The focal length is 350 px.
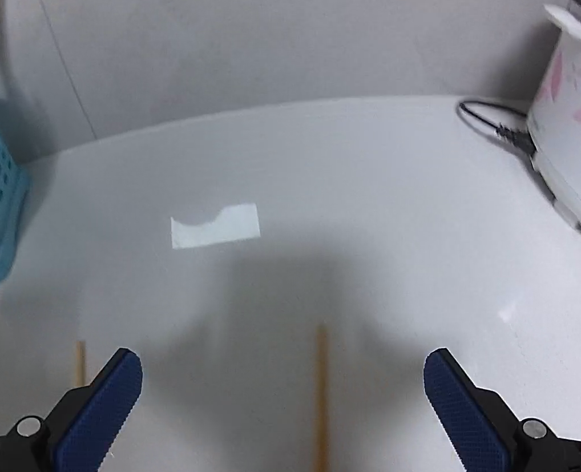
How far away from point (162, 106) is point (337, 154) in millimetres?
188

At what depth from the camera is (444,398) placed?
94mm

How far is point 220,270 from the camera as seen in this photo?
0.251 m

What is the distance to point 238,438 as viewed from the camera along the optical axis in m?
0.182

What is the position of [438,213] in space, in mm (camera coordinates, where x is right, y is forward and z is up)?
(126, 281, 20)

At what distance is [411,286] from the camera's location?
241 mm

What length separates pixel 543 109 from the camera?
0.270m

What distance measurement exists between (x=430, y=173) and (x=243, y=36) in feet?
0.717

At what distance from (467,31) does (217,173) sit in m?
0.316

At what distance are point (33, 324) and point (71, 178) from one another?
165mm

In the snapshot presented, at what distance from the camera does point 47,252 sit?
10.31 inches

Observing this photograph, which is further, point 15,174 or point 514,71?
point 514,71

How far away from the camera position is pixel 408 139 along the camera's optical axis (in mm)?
338

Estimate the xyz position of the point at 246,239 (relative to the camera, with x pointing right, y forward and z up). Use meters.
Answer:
(-0.033, 0.267, -0.002)

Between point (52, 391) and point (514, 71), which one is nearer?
point (52, 391)

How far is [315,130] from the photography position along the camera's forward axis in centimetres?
34.4

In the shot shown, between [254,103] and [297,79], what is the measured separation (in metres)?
0.053

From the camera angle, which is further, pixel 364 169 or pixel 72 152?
pixel 72 152

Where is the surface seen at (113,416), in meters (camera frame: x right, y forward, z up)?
(-0.051, 0.083, -0.051)

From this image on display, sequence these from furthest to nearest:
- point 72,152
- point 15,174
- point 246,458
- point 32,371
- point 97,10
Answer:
point 72,152 → point 15,174 → point 97,10 → point 32,371 → point 246,458

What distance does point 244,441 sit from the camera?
181 mm

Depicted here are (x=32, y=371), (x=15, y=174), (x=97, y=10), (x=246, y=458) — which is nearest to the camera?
(x=246, y=458)

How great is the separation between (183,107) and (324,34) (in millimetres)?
163
